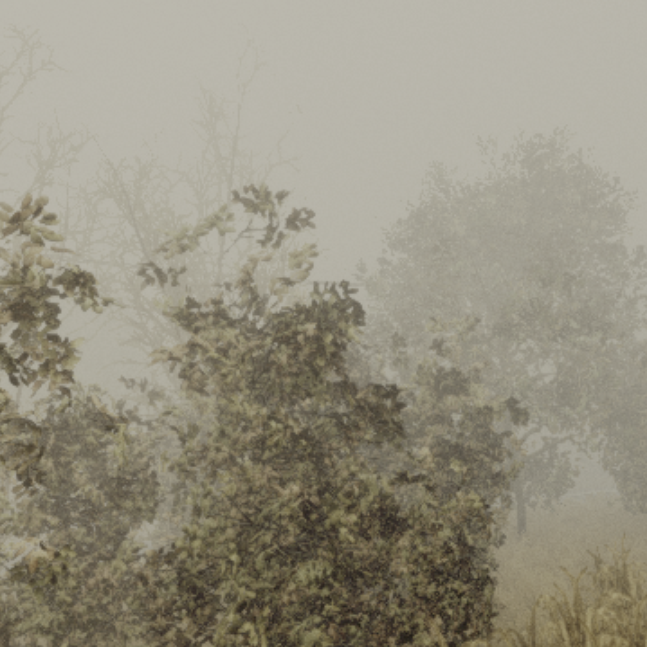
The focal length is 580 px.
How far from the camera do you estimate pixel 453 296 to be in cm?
1853

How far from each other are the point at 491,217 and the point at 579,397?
6.56 meters

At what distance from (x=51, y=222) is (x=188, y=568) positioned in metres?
4.26

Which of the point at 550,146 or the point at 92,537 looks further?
the point at 550,146

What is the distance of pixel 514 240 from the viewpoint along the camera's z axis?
19.6 m

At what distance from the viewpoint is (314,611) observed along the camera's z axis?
26.0 feet

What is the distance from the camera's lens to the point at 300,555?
7.14m

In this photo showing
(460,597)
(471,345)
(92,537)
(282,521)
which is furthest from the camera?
(471,345)

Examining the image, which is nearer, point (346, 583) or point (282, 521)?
point (282, 521)

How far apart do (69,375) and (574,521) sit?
21.0m

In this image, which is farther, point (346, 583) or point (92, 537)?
point (92, 537)

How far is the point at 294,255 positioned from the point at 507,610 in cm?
868

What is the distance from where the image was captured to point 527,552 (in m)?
15.5

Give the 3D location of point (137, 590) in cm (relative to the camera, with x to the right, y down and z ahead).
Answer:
(-238, 356, 869)

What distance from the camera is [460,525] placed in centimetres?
695

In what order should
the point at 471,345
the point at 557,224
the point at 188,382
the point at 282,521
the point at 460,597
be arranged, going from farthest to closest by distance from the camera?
the point at 557,224 > the point at 471,345 > the point at 188,382 > the point at 282,521 > the point at 460,597

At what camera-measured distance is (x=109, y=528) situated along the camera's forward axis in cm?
941

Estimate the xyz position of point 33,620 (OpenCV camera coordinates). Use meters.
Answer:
(-3.29, 3.46, 7.83)

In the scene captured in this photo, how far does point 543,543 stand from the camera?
1714 cm

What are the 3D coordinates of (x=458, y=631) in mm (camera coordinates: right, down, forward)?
(1626, 3546, 6828)

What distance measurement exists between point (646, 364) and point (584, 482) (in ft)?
108

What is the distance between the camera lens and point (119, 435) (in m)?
5.39

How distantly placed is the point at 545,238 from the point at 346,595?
15.6 meters
